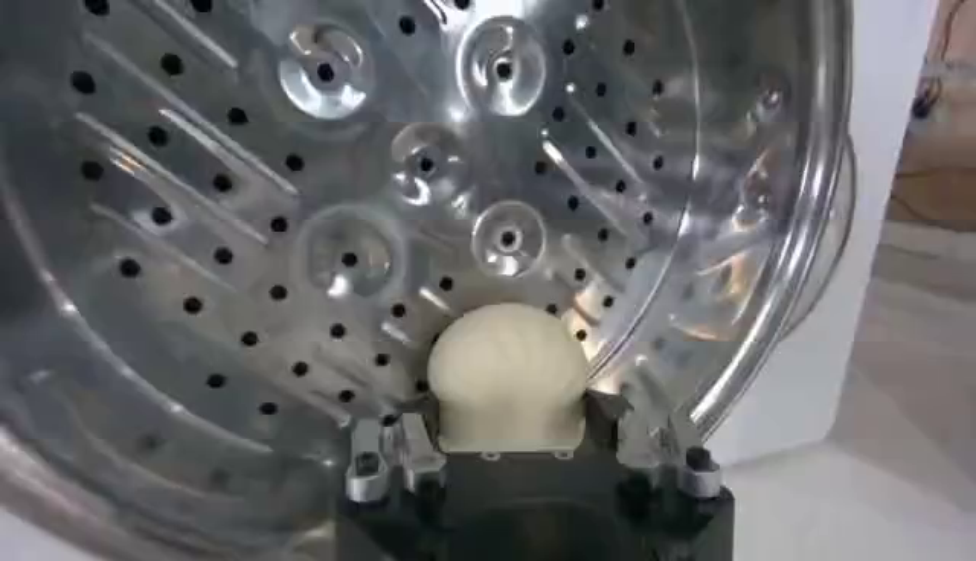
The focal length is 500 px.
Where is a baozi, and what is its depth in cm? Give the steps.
Pixel: (507, 374)
Edge pixels: (427, 378), (586, 378)
Span in the image = 586 − 427 = 159 px
True span ≈ 6.6 cm
Depth = focal length × true span ÷ span in the image = 500 × 6.6 ÷ 159 = 20.8 cm
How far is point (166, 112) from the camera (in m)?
0.171
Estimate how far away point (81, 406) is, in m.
0.160
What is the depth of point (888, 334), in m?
0.938
